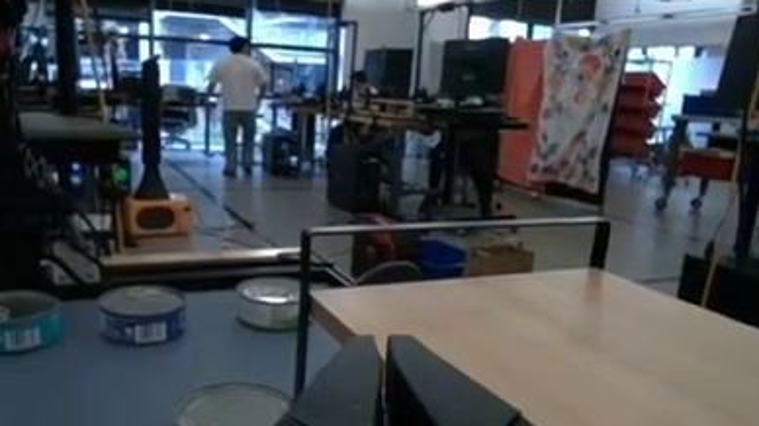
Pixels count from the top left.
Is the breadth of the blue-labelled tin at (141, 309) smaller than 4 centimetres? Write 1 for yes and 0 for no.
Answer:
0
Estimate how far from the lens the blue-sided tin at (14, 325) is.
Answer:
Approximately 0.57 metres.
